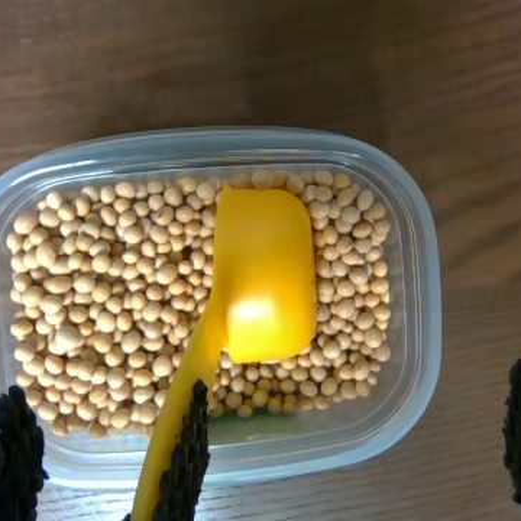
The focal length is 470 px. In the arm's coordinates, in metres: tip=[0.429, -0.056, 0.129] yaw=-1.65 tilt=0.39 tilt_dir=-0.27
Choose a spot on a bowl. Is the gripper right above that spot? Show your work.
Bowl: at (268, 447)
Where the gripper would land: (246, 354)
Offset right in the image ≈ 0.009 m
Offset up in the image ≈ -0.036 m
Image right, in the arm's axes = (cos(yaw), sin(yaw)) = (cos(-1.65), sin(-1.65)) = (-0.079, -0.997)
Image up, in the arm's axes = (-sin(yaw), cos(yaw)) = (0.997, -0.079)
Move = offset right × image right + offset up × image up = 0.009 × (-0.079, -0.997) + (-0.036) × (0.997, -0.079) = (-0.037, -0.006) m
New position = tip + move = (0.429, -0.056) + (-0.037, -0.006) = (0.392, -0.062) m
Distance to move = √((-0.037)² + (-0.006)²) = 0.037 m
Lined up (within 0.02 m)? 0.037 ≥ 0.02, so no
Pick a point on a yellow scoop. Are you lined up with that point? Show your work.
Yellow scoop: at (258, 316)
Where the gripper would land: (246, 354)
Offset right in the image ≈ 0.004 m
Offset up in the image ≈ 0.013 m
Image right, in the arm's axes = (cos(yaw), sin(yaw)) = (cos(-1.65), sin(-1.65)) = (-0.079, -0.997)
Image up, in the arm's axes = (-sin(yaw), cos(yaw)) = (0.997, -0.079)
Move = offset right × image right + offset up × image up = 0.004 × (-0.079, -0.997) + 0.013 × (0.997, -0.079) = (0.013, -0.005) m
New position = tip + move = (0.429, -0.056) + (0.013, -0.005) = (0.442, -0.061) m
Distance to move = √(0.013² + (-0.005)²) = 0.014 m
Lined up (within 0.02 m)? 0.014 < 0.02, so yes
